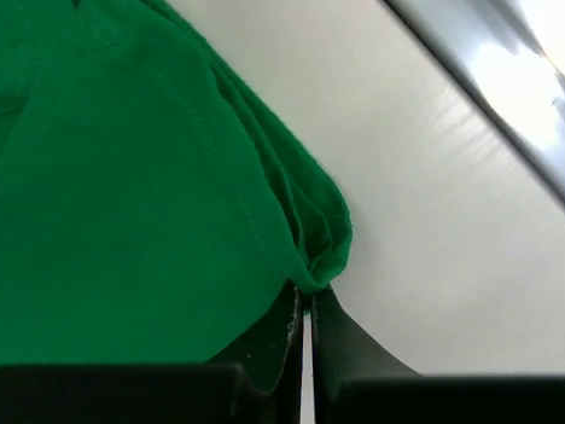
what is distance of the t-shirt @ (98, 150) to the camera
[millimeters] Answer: 154
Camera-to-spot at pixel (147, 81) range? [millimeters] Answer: 142
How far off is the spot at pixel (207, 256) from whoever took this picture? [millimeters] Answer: 161
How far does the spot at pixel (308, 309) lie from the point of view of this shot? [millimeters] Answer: 118
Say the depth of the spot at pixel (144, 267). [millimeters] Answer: 168
